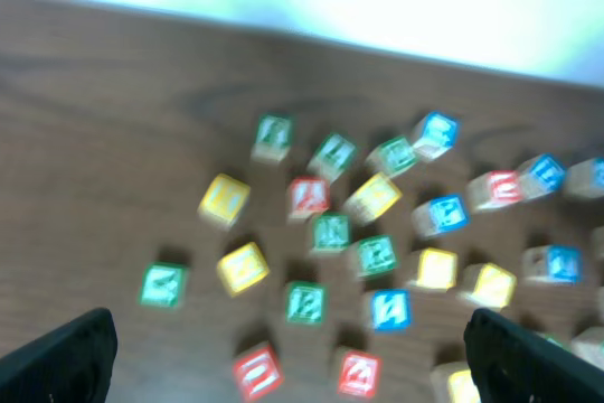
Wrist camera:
### Which sideways nudge to the green cube at pixel (164, 278) is the risky one with the red-lettered cube at pixel (256, 368) nearby, left or right from the camera's view?
right

### With left and right reversed by mistake, which of the green cube at pixel (164, 278) or the red-lettered cube at pixel (256, 368) would be picked as 'the one on the left'?
the red-lettered cube

